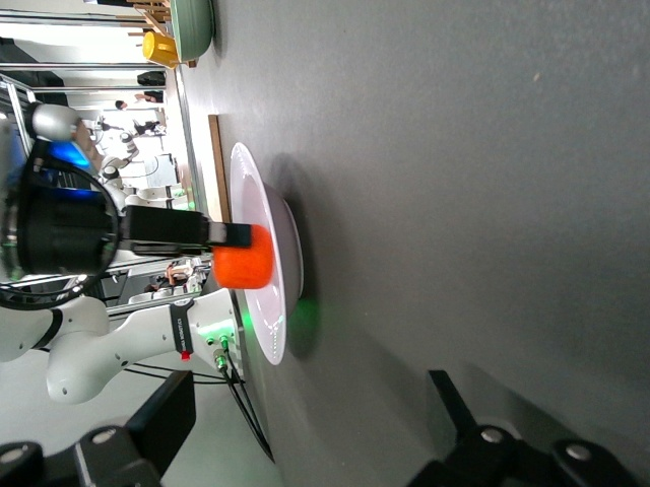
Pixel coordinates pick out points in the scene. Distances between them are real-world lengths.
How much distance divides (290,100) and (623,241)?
26.9 cm

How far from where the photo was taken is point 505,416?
0.473 feet

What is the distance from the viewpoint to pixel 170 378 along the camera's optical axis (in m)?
0.142

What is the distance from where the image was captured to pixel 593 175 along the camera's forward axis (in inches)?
3.96

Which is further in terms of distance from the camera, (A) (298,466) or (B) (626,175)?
(A) (298,466)

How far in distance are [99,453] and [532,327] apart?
0.429 ft

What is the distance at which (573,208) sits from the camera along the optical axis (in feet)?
0.352

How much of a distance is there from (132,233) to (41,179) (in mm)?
82

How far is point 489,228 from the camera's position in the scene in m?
0.138

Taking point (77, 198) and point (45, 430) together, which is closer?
point (77, 198)

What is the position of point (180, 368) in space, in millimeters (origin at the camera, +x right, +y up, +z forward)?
(-382, -321, 1012)

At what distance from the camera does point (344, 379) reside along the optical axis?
29.8cm

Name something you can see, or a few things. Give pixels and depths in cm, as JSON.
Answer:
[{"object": "orange", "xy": [244, 256], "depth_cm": 37.7}, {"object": "plate", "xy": [266, 315], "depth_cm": 42.5}]

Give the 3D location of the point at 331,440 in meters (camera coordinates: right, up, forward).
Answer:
(0.003, -0.178, 0.355)

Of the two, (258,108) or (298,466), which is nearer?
(258,108)

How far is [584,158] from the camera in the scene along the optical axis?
102 millimetres

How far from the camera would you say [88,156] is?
0.360m

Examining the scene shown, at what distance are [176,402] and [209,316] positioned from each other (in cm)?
80.7
